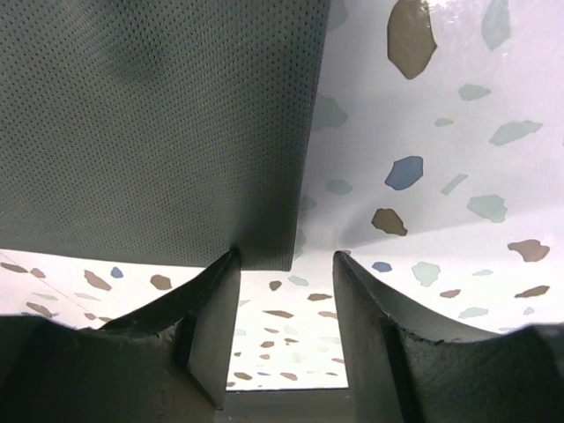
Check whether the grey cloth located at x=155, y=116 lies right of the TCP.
No
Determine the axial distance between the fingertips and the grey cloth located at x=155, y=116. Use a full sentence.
Depth-wise, along the approach, the grey cloth located at x=155, y=116 lies in front of the fingers by 0.4in.
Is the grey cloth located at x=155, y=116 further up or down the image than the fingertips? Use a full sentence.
In the image, the grey cloth located at x=155, y=116 appears further up.
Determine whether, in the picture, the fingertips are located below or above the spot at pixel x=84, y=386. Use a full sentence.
In the picture, the fingertips are above the spot at pixel x=84, y=386.
